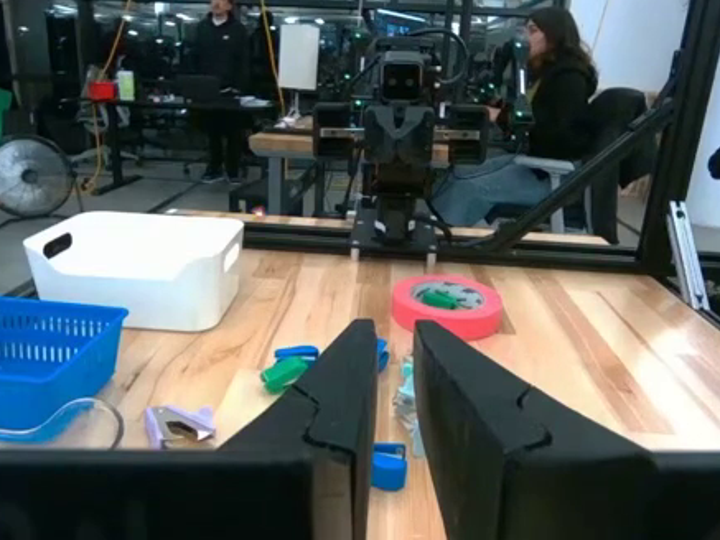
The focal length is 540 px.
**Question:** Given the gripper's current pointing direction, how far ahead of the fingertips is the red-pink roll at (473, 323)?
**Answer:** Roughly 378 millimeters.

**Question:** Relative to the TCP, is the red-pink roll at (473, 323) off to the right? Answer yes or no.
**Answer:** Yes.

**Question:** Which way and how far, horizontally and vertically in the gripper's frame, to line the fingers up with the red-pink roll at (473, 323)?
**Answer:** 114 millimeters right, then 196 millimeters down.

